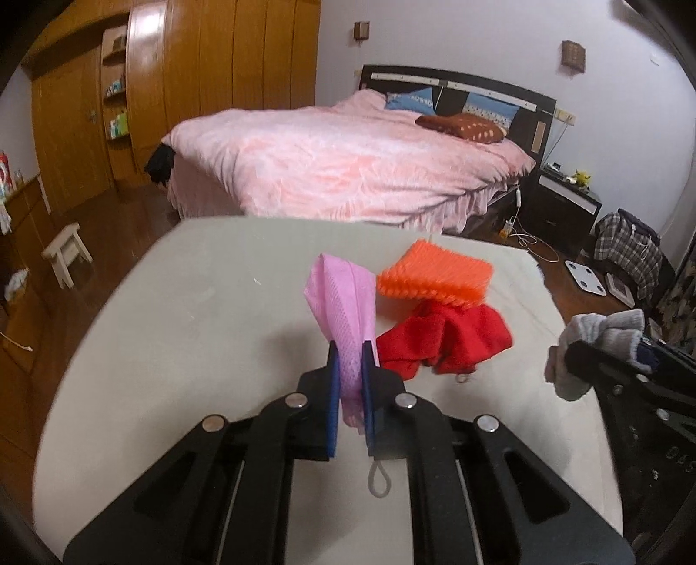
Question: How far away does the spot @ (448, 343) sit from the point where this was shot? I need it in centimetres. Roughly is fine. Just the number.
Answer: 20

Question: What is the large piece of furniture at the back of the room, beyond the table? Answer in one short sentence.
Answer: It is a bed.

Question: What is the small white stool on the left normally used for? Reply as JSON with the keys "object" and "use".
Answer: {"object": "stool", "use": "sitting on"}

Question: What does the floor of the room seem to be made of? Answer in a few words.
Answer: Dark brown wood

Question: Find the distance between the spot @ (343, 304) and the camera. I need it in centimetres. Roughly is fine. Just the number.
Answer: 13

